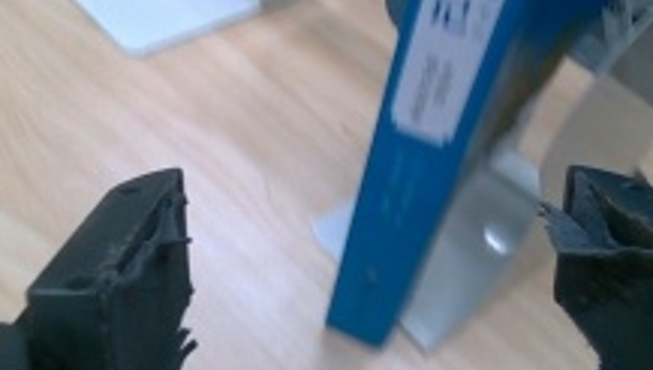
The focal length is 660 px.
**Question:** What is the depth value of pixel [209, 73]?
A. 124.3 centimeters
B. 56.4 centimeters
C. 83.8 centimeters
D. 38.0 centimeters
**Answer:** D

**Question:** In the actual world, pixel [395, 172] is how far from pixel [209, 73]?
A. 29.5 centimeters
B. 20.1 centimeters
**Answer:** B

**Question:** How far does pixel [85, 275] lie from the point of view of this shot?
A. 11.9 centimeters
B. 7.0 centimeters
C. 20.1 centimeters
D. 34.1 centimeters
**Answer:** B

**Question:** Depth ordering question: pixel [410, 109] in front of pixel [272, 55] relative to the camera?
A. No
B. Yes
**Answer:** B

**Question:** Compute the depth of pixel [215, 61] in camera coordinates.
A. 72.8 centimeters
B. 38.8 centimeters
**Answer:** B

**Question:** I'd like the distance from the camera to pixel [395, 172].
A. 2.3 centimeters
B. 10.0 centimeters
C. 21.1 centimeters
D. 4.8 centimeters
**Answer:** C

